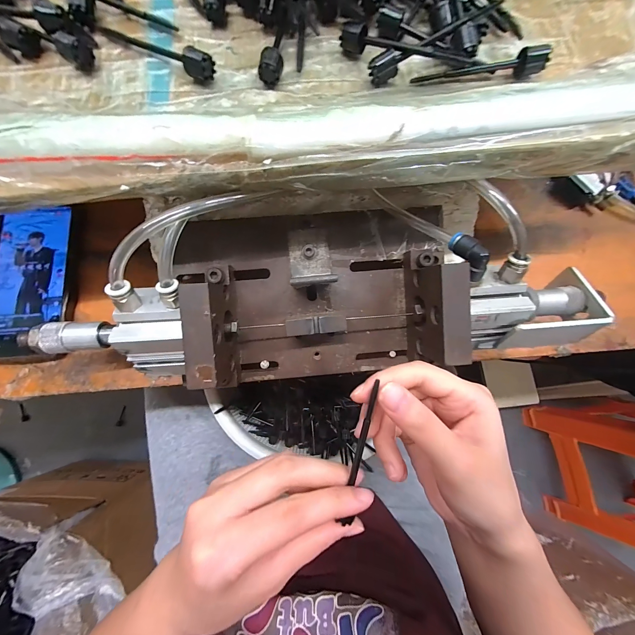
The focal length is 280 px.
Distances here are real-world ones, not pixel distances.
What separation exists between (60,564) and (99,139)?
64.6 cm

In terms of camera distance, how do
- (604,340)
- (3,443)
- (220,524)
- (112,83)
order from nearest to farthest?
(220,524) < (112,83) < (604,340) < (3,443)

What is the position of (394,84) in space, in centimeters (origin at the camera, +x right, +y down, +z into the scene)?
(5.3, -16.1, 19.0)

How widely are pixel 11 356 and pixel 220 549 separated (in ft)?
0.950

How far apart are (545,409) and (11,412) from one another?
6.013ft

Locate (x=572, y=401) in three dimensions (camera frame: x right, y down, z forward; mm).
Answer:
(1067, 349, 1156)

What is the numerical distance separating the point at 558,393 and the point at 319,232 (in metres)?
1.020

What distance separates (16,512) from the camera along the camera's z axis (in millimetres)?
480

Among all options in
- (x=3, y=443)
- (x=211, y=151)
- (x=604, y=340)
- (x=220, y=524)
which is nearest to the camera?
(x=220, y=524)

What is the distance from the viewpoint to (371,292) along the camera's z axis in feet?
0.841

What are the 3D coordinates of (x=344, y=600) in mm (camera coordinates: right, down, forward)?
(22, 227, 224)

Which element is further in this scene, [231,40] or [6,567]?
[6,567]

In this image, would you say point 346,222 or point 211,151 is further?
point 346,222

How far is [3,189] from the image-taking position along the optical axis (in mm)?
167

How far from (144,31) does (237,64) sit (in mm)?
68

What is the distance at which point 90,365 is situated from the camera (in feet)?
0.908

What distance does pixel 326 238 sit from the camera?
0.803 ft

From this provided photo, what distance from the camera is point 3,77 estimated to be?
18.1cm

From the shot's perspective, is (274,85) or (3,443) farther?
(3,443)

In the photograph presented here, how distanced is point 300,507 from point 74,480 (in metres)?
0.864

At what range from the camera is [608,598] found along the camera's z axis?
18.92 inches

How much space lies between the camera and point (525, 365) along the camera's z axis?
0.809 metres

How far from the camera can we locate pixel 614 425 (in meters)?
0.779
